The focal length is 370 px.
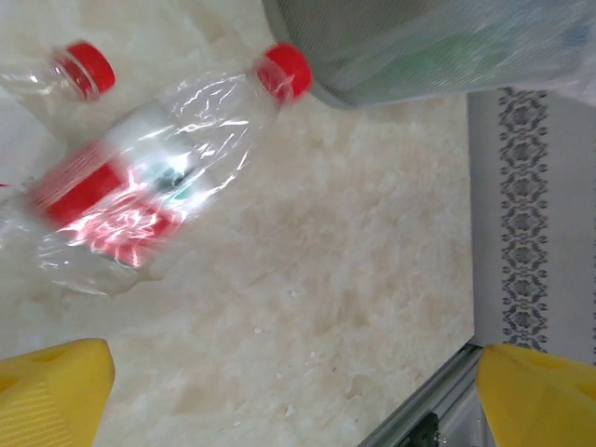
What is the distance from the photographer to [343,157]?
401 millimetres

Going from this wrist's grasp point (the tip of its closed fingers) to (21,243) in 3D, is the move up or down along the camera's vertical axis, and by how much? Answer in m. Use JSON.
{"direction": "up", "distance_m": 0.025}

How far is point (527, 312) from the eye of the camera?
25.46 inches

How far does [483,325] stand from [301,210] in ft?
1.770

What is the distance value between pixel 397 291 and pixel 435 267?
11.2 cm

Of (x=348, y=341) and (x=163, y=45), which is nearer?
(x=163, y=45)

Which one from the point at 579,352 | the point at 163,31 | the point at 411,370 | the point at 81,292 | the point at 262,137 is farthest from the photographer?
the point at 579,352

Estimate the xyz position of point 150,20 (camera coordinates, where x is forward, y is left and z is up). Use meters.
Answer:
(0.253, 0.099, 0.143)

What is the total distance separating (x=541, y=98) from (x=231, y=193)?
558 mm

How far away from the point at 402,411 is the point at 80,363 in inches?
20.82

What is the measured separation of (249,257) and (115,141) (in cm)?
17.4

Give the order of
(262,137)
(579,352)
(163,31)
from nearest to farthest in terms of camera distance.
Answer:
(163,31) → (262,137) → (579,352)

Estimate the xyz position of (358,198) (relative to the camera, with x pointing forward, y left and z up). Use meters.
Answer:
(0.424, -0.077, 0.032)

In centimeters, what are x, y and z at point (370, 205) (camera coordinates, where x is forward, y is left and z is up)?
(43.9, -9.4, 2.5)

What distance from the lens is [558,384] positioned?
0.226ft

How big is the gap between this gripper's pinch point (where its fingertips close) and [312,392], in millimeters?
319

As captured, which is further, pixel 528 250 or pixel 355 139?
pixel 528 250

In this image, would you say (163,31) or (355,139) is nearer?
(163,31)

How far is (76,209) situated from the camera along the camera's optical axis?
0.159 meters

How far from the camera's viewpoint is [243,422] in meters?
0.321

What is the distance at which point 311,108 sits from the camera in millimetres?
364

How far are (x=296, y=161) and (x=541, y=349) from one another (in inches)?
23.39

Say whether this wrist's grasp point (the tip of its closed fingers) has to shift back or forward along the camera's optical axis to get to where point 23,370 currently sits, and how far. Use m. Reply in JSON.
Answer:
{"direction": "back", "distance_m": 0.021}

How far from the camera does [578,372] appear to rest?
7.4cm

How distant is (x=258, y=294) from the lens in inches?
12.89

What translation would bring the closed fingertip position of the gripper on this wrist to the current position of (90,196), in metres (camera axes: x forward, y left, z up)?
(0.067, 0.090, 0.048)

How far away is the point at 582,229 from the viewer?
1.874ft
